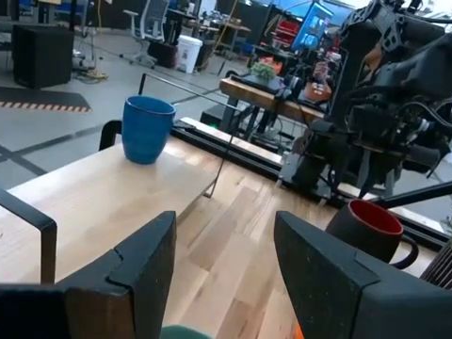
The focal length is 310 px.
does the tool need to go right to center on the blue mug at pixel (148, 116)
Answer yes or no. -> no
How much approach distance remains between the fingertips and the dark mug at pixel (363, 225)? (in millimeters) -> The dark mug at pixel (363, 225): 292 millimeters.
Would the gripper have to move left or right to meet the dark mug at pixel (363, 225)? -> Going by the photo, right.
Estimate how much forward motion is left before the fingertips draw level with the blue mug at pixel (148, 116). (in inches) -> Looks like 15 inches.
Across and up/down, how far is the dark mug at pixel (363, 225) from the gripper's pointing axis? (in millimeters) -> You'd move 224 millimeters right and 167 millimeters down.
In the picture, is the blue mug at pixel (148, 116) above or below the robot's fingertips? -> In the picture, the blue mug at pixel (148, 116) is above the robot's fingertips.
